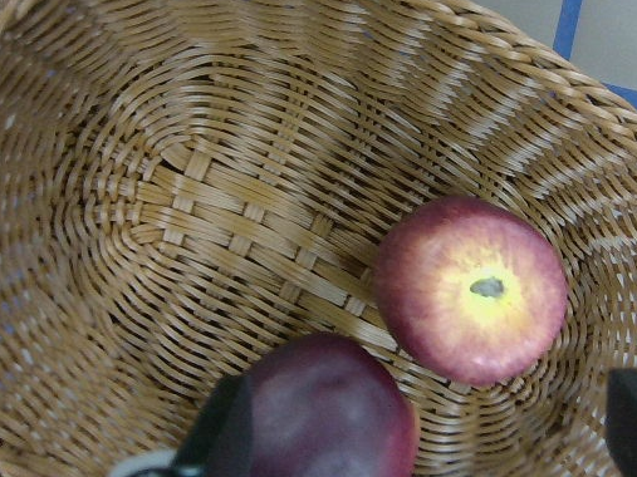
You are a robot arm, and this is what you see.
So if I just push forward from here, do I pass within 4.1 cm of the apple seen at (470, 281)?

yes

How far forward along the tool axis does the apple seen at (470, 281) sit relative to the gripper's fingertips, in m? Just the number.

0.061

